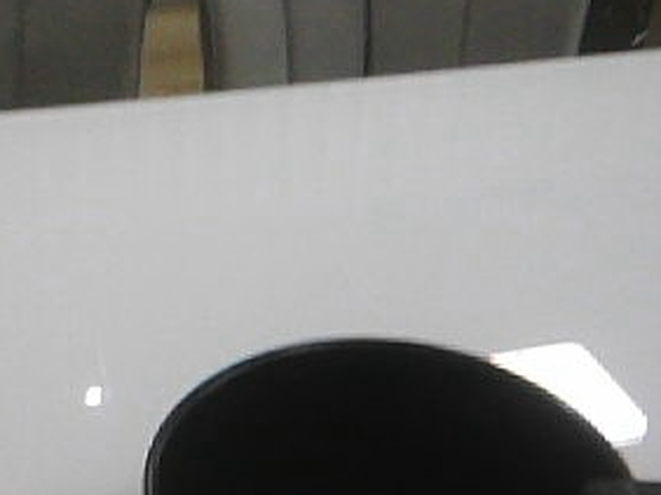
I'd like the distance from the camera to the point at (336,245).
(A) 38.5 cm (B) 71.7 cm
B
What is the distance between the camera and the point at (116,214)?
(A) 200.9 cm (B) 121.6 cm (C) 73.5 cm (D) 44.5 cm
C
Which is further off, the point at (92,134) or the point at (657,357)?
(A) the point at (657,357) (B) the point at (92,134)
B
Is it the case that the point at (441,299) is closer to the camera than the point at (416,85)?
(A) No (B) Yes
B
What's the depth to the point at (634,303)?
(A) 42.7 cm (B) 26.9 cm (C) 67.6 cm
C
